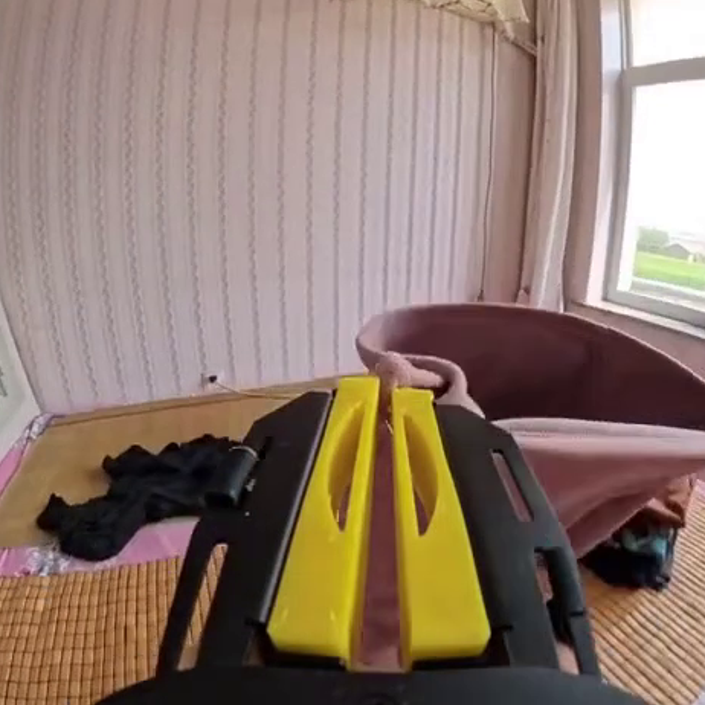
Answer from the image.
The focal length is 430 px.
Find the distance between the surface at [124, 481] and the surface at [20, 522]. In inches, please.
14.3 inches

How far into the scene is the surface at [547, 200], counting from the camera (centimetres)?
215.2 centimetres

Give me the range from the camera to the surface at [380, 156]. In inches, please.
80.0 inches

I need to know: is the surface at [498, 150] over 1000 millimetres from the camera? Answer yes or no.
yes

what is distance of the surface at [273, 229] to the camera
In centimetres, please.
195.6 centimetres

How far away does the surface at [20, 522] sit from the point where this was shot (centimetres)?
100.3 centimetres

